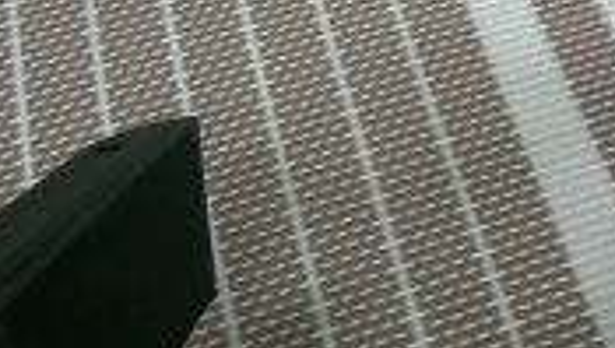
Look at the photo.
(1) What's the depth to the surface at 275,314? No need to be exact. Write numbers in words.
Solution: Twelve centimetres
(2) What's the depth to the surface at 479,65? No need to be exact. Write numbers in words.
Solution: Thirteen centimetres
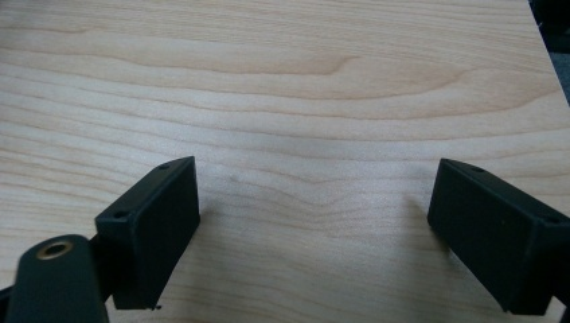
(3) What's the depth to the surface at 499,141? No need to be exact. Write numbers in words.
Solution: Fifteen centimetres
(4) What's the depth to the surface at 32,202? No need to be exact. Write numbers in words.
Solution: Fourteen centimetres
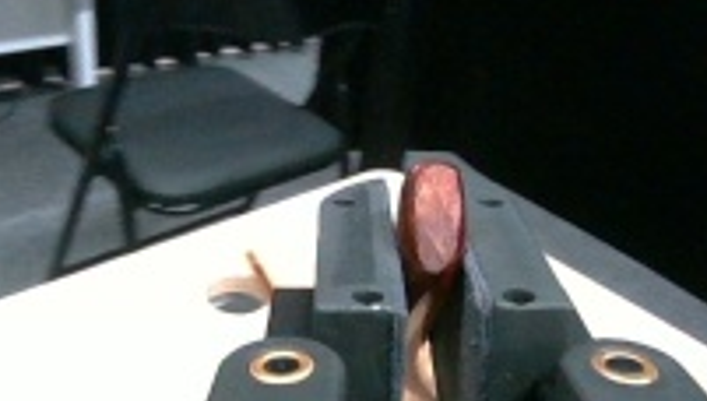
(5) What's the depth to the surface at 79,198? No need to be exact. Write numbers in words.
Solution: One hundred eleven centimetres
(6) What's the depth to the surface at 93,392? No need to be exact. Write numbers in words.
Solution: Forty-six centimetres
